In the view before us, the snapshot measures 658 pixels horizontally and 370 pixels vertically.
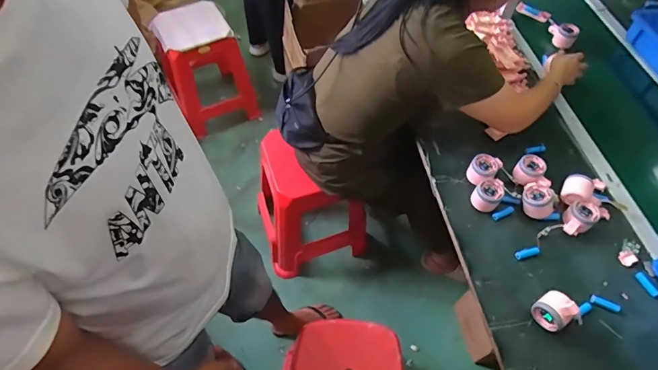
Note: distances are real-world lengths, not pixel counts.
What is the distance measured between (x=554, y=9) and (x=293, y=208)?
107.5 cm

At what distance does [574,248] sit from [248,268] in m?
0.701

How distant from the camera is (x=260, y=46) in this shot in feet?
6.164

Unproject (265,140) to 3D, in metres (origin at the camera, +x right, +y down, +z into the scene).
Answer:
(-0.199, -0.140, 1.279)

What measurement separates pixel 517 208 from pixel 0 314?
870mm

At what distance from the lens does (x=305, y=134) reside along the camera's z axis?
1034 mm

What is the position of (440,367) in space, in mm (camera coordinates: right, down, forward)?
(369, 606, 1355)

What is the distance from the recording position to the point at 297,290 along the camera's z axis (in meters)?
1.456

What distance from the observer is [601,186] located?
0.904 metres

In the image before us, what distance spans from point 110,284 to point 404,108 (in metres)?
0.694

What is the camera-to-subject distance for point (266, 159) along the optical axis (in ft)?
4.184

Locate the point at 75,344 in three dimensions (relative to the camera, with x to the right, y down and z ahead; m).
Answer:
(-0.286, 0.180, 0.461)

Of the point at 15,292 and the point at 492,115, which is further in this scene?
the point at 492,115

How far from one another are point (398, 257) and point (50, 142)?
1359mm

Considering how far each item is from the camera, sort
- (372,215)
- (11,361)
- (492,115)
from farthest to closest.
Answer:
(372,215)
(492,115)
(11,361)

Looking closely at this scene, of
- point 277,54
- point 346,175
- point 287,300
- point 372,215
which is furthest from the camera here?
point 277,54

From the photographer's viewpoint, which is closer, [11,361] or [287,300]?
[11,361]

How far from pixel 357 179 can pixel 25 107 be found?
854mm

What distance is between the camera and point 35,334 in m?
0.364

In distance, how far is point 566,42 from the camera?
112.1 cm

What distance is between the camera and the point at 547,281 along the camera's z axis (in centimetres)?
80.9

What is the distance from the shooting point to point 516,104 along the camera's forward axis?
2.923 ft

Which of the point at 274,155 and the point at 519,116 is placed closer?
the point at 519,116
